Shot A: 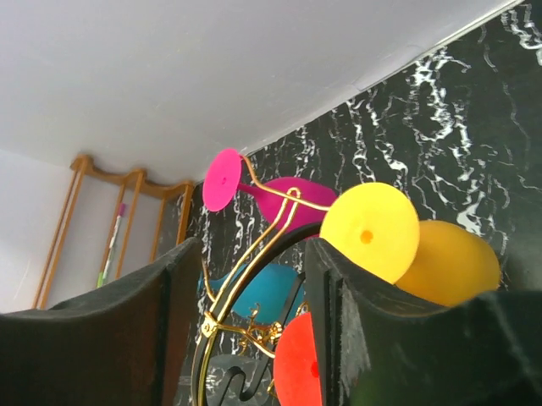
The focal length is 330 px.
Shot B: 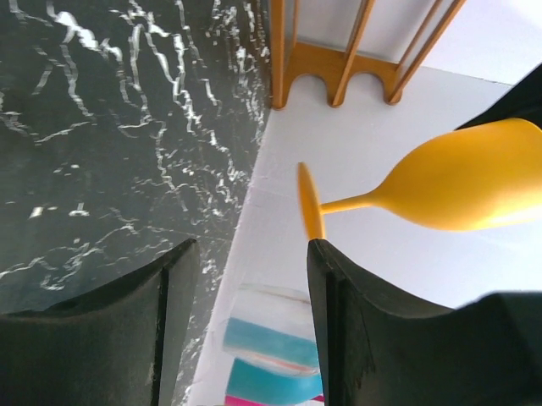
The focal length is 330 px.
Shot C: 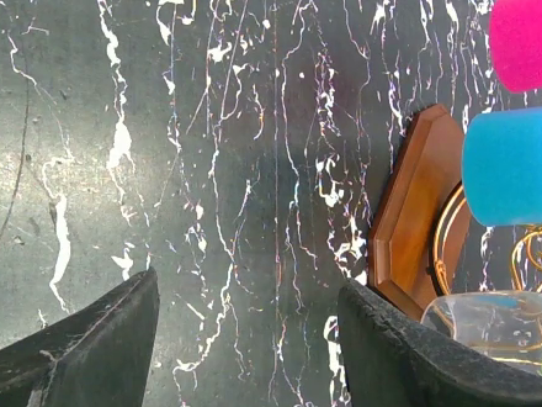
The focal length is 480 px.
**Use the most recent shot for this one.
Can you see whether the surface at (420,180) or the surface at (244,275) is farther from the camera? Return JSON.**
{"answer": "surface at (420,180)"}

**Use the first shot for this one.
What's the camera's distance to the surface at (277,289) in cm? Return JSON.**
{"answer_cm": 43.2}

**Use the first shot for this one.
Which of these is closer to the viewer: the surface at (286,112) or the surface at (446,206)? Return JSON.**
{"answer": "surface at (446,206)"}

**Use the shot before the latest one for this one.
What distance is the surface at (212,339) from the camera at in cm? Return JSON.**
{"answer_cm": 76.5}

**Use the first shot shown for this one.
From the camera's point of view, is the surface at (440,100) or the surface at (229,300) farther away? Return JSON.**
{"answer": "surface at (440,100)"}

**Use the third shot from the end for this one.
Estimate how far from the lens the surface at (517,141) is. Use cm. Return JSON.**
{"answer_cm": 41.3}

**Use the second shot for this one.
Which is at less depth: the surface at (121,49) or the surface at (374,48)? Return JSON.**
{"answer": "surface at (121,49)"}

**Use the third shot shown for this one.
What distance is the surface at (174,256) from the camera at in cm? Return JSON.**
{"answer_cm": 30.7}

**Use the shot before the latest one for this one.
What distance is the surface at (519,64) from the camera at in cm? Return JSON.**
{"answer_cm": 74.0}

